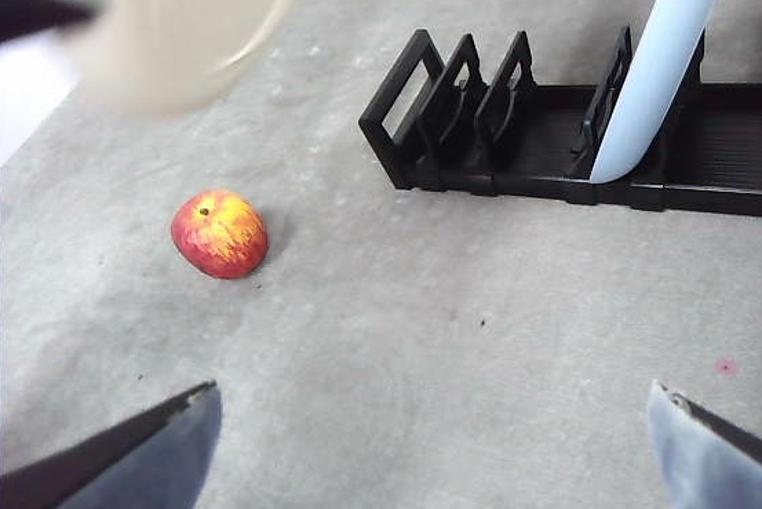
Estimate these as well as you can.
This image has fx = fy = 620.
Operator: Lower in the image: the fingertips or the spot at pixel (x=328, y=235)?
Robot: the fingertips
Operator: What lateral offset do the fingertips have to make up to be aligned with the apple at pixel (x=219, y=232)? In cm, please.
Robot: left 18.7 centimeters
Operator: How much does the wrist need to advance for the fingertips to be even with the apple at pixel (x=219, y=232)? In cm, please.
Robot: around 37.3 centimeters
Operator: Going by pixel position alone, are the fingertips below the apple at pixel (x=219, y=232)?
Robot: yes
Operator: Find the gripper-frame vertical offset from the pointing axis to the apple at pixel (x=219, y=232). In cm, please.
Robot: down 7.7 centimeters
